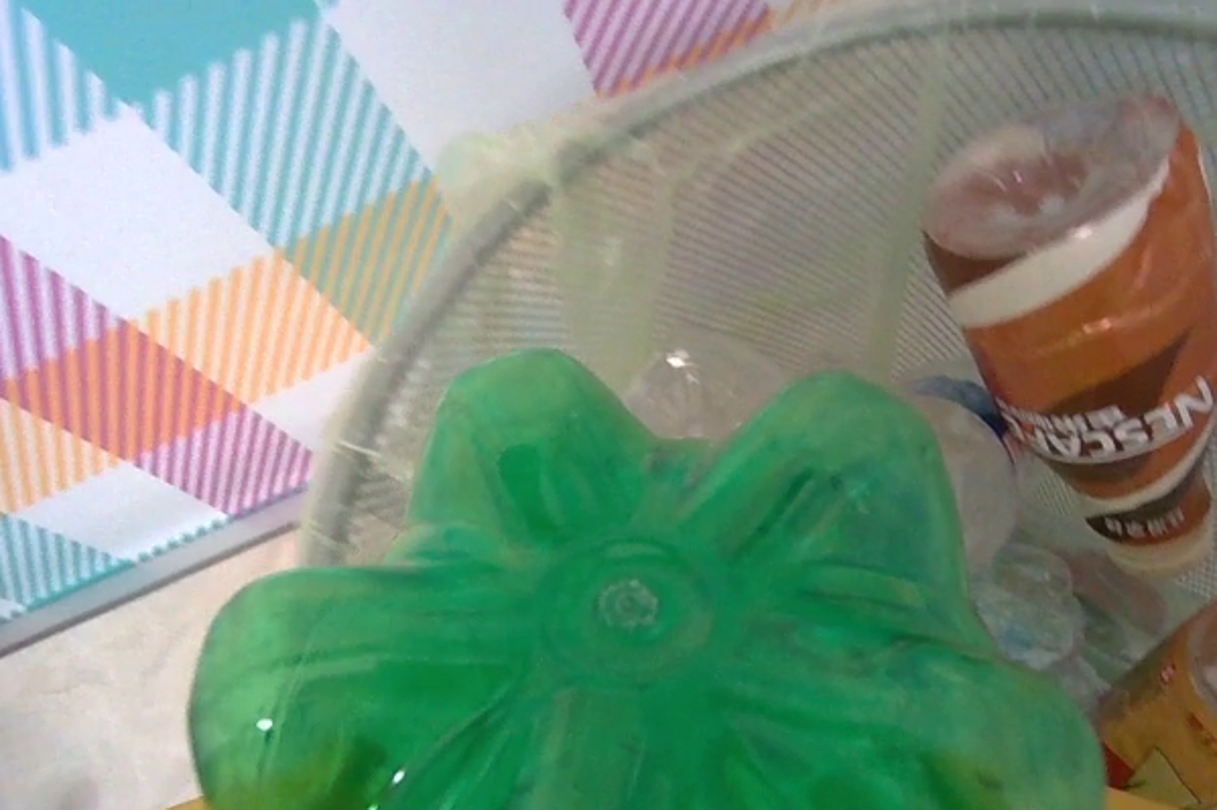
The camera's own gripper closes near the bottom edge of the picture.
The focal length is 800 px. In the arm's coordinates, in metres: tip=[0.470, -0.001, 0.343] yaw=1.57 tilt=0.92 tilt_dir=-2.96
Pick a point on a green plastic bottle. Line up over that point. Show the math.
Green plastic bottle: pixel (651, 672)
Spot straight below the gripper: (653, 790)
Offset right in the image ≈ 0.008 m
Offset up in the image ≈ 0.007 m
Image right, in the arm's axes = (cos(yaw), sin(yaw)) = (cos(1.57), sin(1.57)) = (0.001, 1.000)
Image up, in the arm's axes = (-sin(yaw), cos(yaw)) = (-1.000, 0.001)
Move = offset right × image right + offset up × image up = 0.008 × (0.001, 1.000) + 0.007 × (-1.000, 0.001) = (-0.007, 0.008) m
New position = tip + move = (0.470, -0.001) + (-0.007, 0.008) = (0.463, 0.007) m
Length of the move = √((-0.007)² + 0.008²) = 0.011 m
Lined up before the move (within 0.02 m)? 0.011 < 0.02, so yes
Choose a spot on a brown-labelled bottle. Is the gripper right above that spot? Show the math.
Brown-labelled bottle: pixel (1098, 305)
Spot straight below the gripper: (653, 790)
Offset right in the image ≈ 0.084 m
Offset up in the image ≈ 0.097 m
Image right, in the arm's axes = (cos(yaw), sin(yaw)) = (cos(1.57), sin(1.57)) = (0.001, 1.000)
Image up, in the arm's axes = (-sin(yaw), cos(yaw)) = (-1.000, 0.001)
Move = offset right × image right + offset up × image up = 0.084 × (0.001, 1.000) + 0.097 × (-1.000, 0.001) = (-0.097, 0.084) m
New position = tip + move = (0.470, -0.001) + (-0.097, 0.084) = (0.373, 0.083) m
Length of the move = √((-0.097)² + 0.084²) = 0.128 m
Lined up (within 0.02 m)? 0.128 ≥ 0.02, so no
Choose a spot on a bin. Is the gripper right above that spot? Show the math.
Bin: pixel (610, 224)
Spot straight below the gripper: (653, 790)
Offset right in the image ≈ -0.022 m
Offset up in the image ≈ 0.145 m
Image right, in the arm's axes = (cos(yaw), sin(yaw)) = (cos(1.57), sin(1.57)) = (0.001, 1.000)
Image up, in the arm's axes = (-sin(yaw), cos(yaw)) = (-1.000, 0.001)
Move = offset right × image right + offset up × image up = -0.022 × (0.001, 1.000) + 0.145 × (-1.000, 0.001) = (-0.145, -0.022) m
New position = tip + move = (0.470, -0.001) + (-0.145, -0.022) = (0.325, -0.023) m
Length of the move = √((-0.145)² + (-0.022)²) = 0.147 m
Lined up (within 0.02 m)? 0.147 ≥ 0.02, so no
